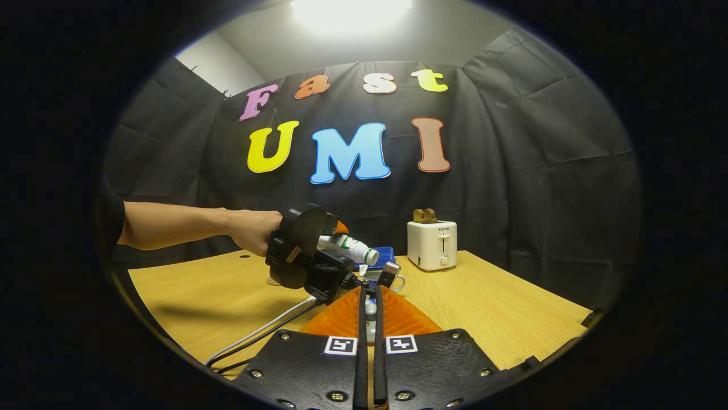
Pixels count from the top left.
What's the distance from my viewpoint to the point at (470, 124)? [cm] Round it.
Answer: 73
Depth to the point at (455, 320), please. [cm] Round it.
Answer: 22
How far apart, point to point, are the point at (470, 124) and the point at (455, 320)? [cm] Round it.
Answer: 96
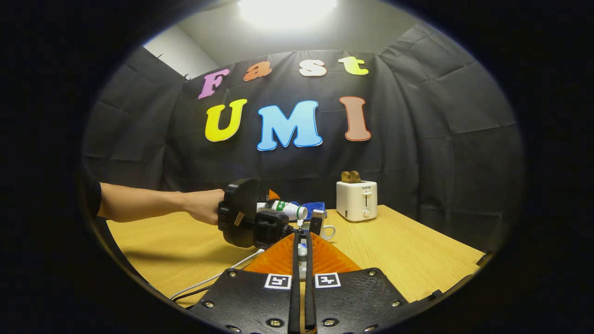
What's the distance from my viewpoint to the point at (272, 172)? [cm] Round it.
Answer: 78
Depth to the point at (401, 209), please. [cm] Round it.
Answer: 64
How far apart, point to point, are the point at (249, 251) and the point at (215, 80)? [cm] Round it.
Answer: 144
